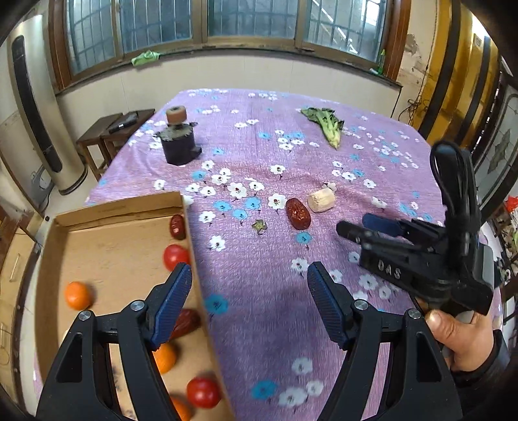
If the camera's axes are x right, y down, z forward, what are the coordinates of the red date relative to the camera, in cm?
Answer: (5.9, 0.2, 23.7)
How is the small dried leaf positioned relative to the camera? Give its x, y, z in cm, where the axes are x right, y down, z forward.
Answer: (1.3, 1.7, 24.7)
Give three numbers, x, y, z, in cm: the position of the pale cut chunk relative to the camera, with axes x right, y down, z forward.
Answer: (9.4, -1.6, 25.0)
